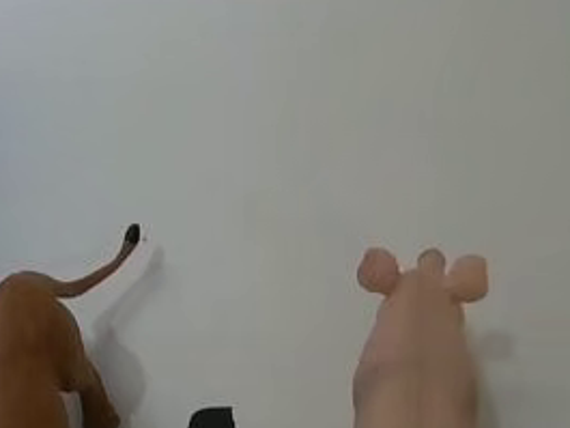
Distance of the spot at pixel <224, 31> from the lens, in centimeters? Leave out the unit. 30.8
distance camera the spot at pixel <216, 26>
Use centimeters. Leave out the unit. 31.0
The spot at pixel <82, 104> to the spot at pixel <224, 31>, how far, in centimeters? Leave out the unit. 5.6
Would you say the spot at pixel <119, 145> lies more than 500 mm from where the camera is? No.
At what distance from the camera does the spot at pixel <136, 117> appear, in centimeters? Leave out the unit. 29.3
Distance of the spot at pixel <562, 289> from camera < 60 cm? Yes.
